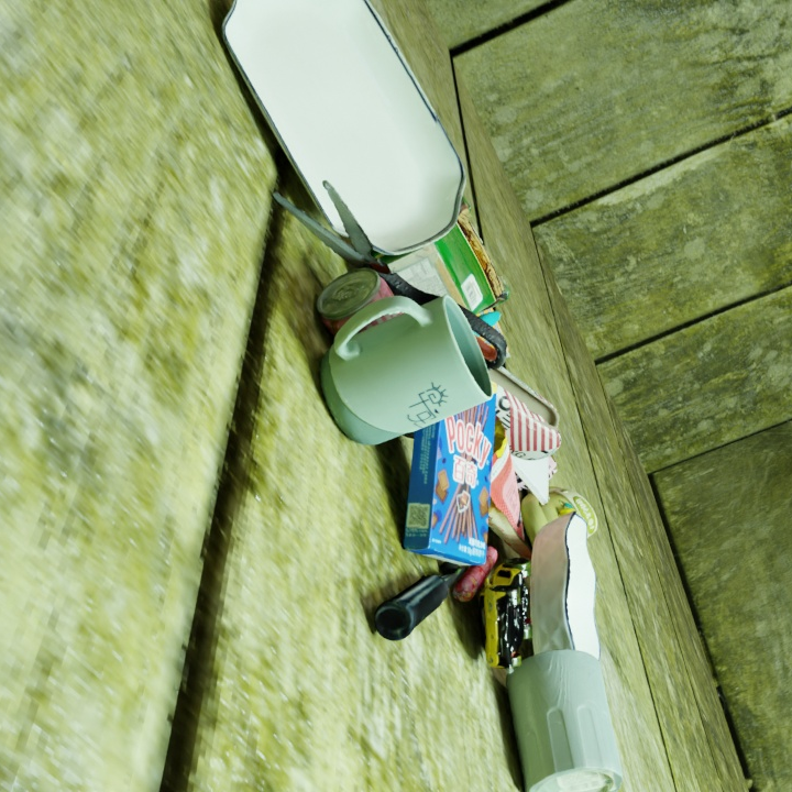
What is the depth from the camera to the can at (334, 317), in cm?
81.7
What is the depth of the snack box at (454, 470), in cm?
80.6
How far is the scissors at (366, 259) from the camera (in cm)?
82.6
